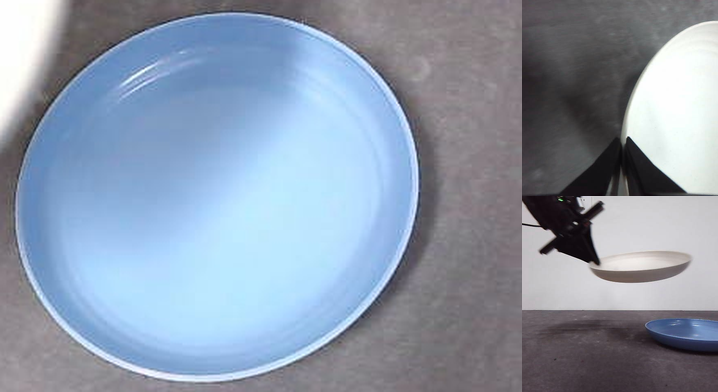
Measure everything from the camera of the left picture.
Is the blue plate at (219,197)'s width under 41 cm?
Yes
